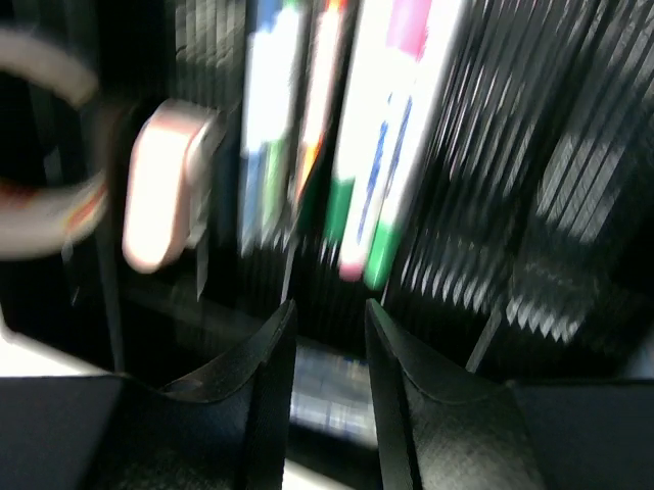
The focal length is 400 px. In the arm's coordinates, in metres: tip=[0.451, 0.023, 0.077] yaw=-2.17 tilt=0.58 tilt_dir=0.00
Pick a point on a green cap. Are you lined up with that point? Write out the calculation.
Green cap: at (386, 235)
Going straight down, the gripper lands at: (366, 252)
Gap right in the image ≈ 0.010 m
Gap up in the image ≈ 0.010 m
Image right, in the arm's axes = (cos(yaw), sin(yaw)) = (cos(-2.17), sin(-2.17)) = (-0.564, -0.826)
Image up, in the arm's axes = (-sin(yaw), cos(yaw)) = (0.826, -0.564)
Move = gap right × image right + gap up × image up = 0.010 × (-0.564, -0.826) + 0.010 × (0.826, -0.564) = (0.003, -0.014) m
New position = tip + move = (0.451, 0.023) + (0.003, -0.014) = (0.454, 0.009) m
Length of the move = √(0.003² + (-0.014)²) = 0.014 m
Lined up (within 0.02 m)? 0.014 < 0.02, so yes
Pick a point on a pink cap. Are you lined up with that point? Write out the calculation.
Pink cap: at (410, 15)
Going straight down, the gripper lands at: (366, 252)
Gap right in the image ≈ 0.015 m
Gap up in the image ≈ 0.097 m
Image right, in the arm's axes = (cos(yaw), sin(yaw)) = (cos(-2.17), sin(-2.17)) = (-0.564, -0.826)
Image up, in the arm's axes = (-sin(yaw), cos(yaw)) = (0.826, -0.564)
Move = gap right × image right + gap up × image up = 0.015 × (-0.564, -0.826) + 0.097 × (0.826, -0.564) = (0.072, -0.067) m
New position = tip + move = (0.451, 0.023) + (0.072, -0.067) = (0.523, -0.044) m
Length of the move = √(0.072² + (-0.067)²) = 0.098 m
Lined up (within 0.02 m)? 0.098 ≥ 0.02, so no
